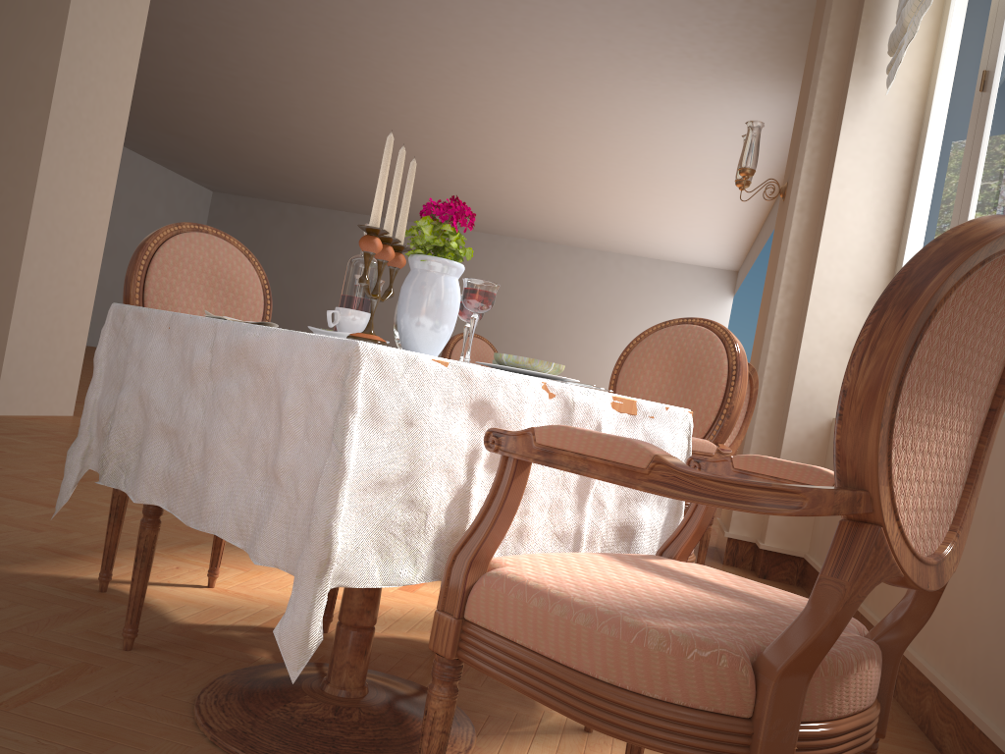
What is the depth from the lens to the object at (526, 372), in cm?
140.4
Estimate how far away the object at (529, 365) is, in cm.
140.4
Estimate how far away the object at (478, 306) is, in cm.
140.6
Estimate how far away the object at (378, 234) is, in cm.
136.9
